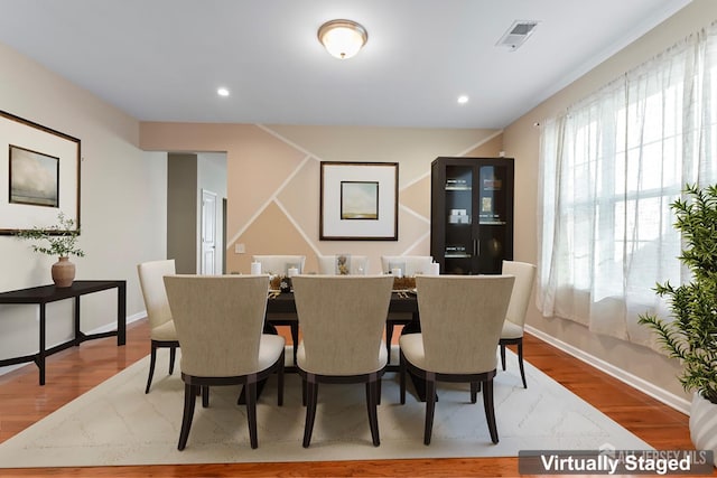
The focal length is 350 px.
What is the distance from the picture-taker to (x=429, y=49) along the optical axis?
9.55 feet

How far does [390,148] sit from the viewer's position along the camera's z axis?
16.4 ft

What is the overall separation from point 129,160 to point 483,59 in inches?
172

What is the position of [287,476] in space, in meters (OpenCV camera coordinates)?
(-0.35, 1.15, 1.72)

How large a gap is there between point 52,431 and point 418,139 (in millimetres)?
4684

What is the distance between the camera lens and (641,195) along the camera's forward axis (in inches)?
104

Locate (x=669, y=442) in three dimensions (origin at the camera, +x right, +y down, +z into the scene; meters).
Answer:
(1.76, 1.16, 2.01)

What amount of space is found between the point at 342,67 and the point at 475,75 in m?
1.28

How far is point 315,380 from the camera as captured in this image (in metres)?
1.94

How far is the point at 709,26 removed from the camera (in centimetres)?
221

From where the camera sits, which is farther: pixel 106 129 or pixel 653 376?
pixel 106 129

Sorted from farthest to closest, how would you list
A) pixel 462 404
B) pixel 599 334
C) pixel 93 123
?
pixel 93 123 > pixel 599 334 > pixel 462 404

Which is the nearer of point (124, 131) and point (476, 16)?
point (476, 16)

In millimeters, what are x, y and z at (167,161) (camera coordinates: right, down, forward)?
(-3151, -1275, 5855)

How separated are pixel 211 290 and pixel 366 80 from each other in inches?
103

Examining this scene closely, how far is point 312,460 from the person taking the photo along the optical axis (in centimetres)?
184

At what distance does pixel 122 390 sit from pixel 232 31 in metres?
2.80

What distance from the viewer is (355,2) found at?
231cm

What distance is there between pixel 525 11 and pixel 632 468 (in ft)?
9.20

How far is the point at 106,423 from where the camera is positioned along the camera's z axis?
85.7 inches

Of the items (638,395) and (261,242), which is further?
(261,242)

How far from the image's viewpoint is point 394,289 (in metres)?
2.69

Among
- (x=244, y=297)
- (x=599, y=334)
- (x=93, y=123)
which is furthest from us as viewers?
(x=93, y=123)
